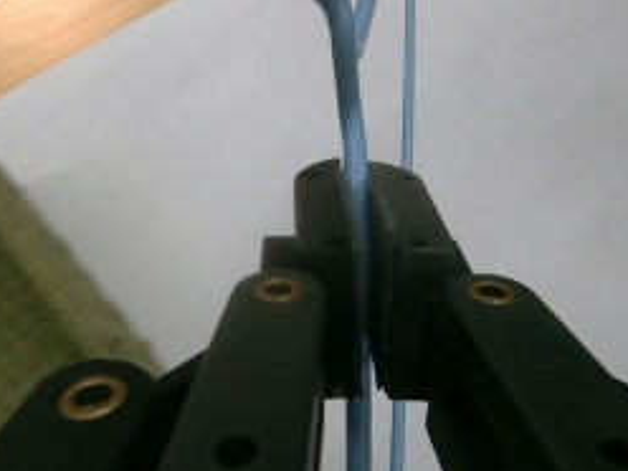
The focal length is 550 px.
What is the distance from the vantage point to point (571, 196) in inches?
15.04

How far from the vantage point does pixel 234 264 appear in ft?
1.119

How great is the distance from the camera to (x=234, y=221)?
1.156ft

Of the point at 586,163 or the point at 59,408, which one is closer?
the point at 59,408

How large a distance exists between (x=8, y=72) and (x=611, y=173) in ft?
1.435

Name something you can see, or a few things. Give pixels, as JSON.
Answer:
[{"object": "blue wire", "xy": [358, 148]}]

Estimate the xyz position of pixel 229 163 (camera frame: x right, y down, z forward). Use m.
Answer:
(-0.056, -0.048, 0.369)

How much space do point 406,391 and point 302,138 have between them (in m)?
0.305

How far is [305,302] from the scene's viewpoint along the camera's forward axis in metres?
0.078

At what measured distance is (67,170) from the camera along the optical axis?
1.168ft

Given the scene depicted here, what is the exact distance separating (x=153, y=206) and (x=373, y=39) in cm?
20.9

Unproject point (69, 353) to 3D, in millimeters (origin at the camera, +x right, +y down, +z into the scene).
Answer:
(-139, 67, 310)

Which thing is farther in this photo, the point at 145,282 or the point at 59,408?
the point at 145,282

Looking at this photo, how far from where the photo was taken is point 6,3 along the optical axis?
0.421 m

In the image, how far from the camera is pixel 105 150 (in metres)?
0.364

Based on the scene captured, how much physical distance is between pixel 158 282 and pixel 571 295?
0.263m

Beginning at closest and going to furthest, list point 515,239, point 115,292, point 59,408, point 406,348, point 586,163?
point 59,408, point 406,348, point 115,292, point 515,239, point 586,163

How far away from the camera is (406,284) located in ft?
0.283
